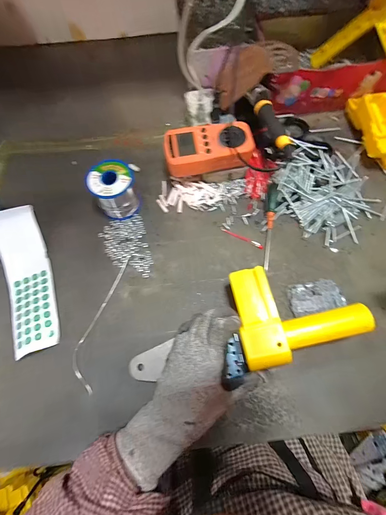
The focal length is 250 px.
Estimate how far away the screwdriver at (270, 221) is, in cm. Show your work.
Edges: (273, 182), (267, 271)
Actual span across the view ≈ 13.5 cm
Apparent span = √((273 - 267)² + (271 - 182)²) = 89 px
Distance from the camera = focal length · actual span / apparent span = 250 · 13.5 / 89 = 37.9 cm
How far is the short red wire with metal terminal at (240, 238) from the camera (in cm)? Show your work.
Edges: (220, 228), (263, 248)
Actual span across the view ≈ 7.2 cm
Apparent span = √((263 - 220)² + (248 - 228)²) = 47 px
Distance from the camera = focal length · actual span / apparent span = 250 · 7.2 / 47 = 38.3 cm
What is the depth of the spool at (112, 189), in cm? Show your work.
Edges: (113, 159), (113, 219)
Actual span across the view ≈ 9.2 cm
Apparent span = 219 - 159 = 60 px
Distance from the camera = focal length · actual span / apparent span = 250 · 9.2 / 60 = 38.3 cm
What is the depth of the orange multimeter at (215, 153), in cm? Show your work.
Edges: (164, 156), (255, 143)
Actual span across the view ≈ 13.9 cm
Apparent span = √((255 - 164)² + (156 - 143)²) = 92 px
Distance from the camera = focal length · actual span / apparent span = 250 · 13.9 / 92 = 37.8 cm
